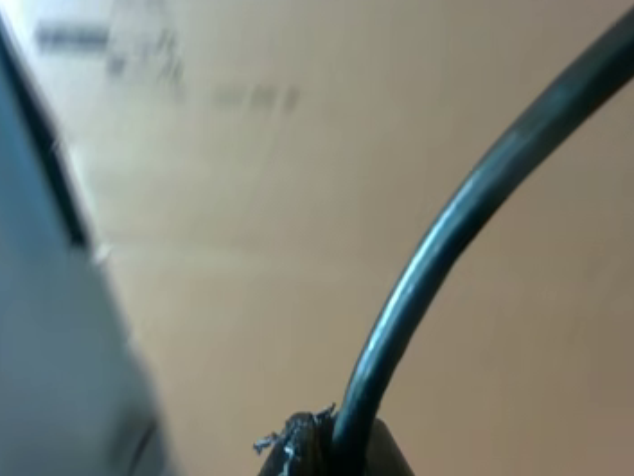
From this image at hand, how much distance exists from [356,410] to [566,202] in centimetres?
46.2

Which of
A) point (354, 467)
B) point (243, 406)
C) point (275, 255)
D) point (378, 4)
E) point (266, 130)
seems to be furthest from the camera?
point (243, 406)

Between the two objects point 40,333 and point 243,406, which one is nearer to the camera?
point 243,406

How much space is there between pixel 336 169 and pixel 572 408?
39.0 cm

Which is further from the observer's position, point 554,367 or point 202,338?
point 202,338

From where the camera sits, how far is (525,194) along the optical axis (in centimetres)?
49.6

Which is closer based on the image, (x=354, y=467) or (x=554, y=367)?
(x=354, y=467)

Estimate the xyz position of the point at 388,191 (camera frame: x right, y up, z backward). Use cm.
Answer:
(6.5, 4.2, -51.9)

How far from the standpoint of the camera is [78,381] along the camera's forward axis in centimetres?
212.2

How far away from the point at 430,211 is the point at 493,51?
0.500 feet

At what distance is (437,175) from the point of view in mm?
499

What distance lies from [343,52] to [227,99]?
11.1 centimetres

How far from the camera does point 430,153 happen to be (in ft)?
1.602

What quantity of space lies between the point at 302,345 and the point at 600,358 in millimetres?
321

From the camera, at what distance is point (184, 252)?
2.036 feet

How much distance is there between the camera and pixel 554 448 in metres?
0.687

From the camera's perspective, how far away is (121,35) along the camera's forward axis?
0.486 meters

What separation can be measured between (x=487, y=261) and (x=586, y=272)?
92 mm

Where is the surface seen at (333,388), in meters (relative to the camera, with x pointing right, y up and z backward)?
(0.021, -0.182, -0.706)

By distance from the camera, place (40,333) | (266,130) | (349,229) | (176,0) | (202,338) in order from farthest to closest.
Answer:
1. (40,333)
2. (202,338)
3. (349,229)
4. (266,130)
5. (176,0)

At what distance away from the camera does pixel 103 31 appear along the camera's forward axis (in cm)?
48.9

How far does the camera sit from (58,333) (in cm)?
196.3

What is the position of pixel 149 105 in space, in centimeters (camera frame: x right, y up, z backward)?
(-14.5, 11.7, -51.9)
